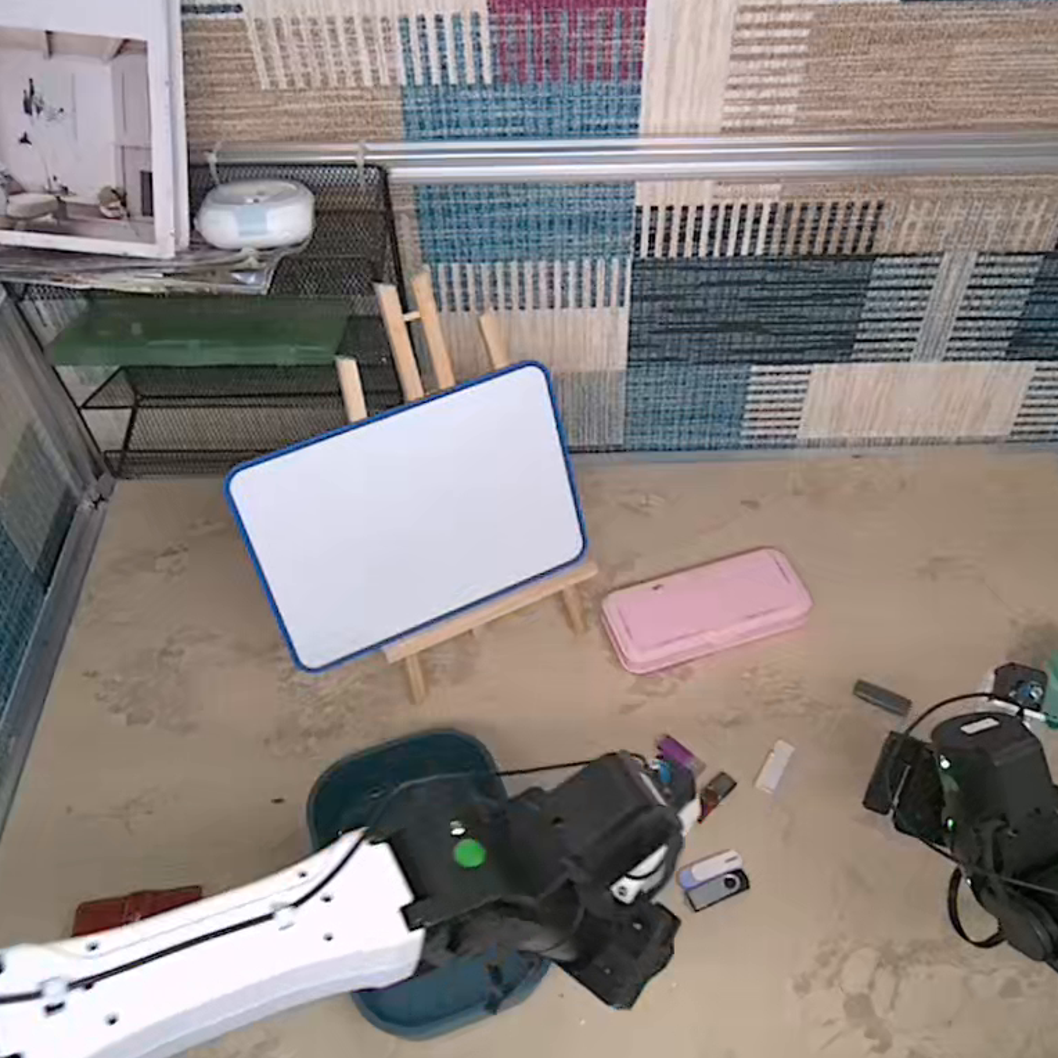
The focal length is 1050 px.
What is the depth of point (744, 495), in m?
1.204
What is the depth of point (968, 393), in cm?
122.0
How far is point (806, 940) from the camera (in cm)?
87.9
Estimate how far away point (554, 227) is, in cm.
104.3
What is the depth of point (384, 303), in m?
0.866
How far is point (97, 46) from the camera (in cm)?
79.3
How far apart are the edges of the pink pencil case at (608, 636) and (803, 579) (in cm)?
21.4
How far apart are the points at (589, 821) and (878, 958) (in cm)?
44.6
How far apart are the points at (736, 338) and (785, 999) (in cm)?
67.1
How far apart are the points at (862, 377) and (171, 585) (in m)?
0.803
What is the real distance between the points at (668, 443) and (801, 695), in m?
0.375
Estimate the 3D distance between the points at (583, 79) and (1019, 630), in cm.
68.7
